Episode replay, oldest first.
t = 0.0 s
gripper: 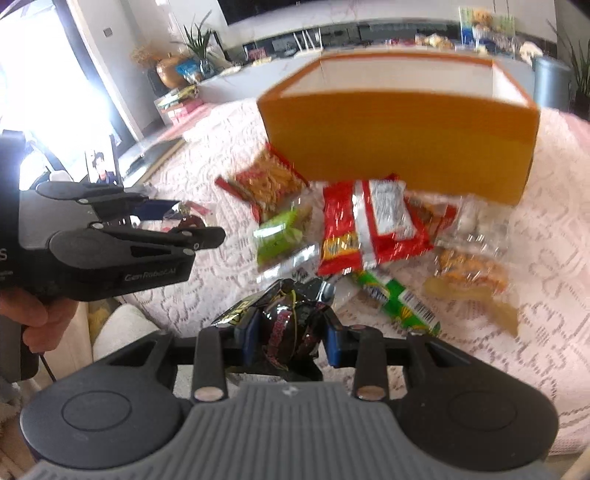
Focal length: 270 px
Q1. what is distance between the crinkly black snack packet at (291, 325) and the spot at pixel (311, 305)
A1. About 1.3 centimetres apart.

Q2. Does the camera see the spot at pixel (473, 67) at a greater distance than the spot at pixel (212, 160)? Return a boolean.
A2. False

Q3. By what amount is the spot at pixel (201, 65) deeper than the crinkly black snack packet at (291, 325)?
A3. Approximately 168.6 centimetres.

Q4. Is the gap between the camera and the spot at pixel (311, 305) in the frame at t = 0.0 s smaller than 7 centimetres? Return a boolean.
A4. False

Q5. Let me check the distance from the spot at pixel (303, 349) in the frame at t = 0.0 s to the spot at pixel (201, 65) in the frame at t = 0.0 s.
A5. Straight line: 239.5 centimetres.

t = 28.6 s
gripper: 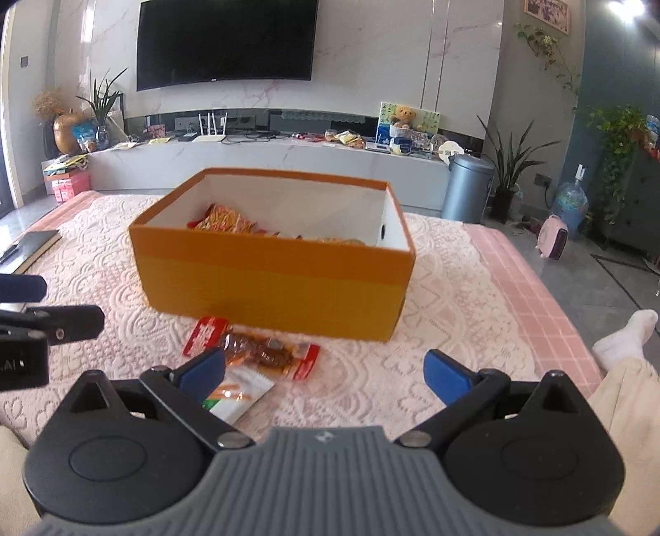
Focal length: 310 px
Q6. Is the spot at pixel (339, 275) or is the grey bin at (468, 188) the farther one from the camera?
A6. I'd go with the grey bin at (468, 188).

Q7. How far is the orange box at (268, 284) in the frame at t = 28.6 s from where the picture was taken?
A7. About 29.5 centimetres from the camera.

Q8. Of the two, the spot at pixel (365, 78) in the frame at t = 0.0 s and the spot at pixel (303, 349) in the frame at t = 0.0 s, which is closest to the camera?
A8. The spot at pixel (303, 349) in the frame at t = 0.0 s, it seems.

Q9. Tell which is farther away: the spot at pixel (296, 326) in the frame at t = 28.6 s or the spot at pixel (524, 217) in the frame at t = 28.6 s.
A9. It would be the spot at pixel (524, 217) in the frame at t = 28.6 s.

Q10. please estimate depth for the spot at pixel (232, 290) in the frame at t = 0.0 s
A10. 25.4 centimetres.

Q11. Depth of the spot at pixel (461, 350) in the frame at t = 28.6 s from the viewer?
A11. Depth: 33.0 centimetres.

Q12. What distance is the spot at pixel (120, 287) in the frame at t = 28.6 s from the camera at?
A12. About 36.3 centimetres from the camera.

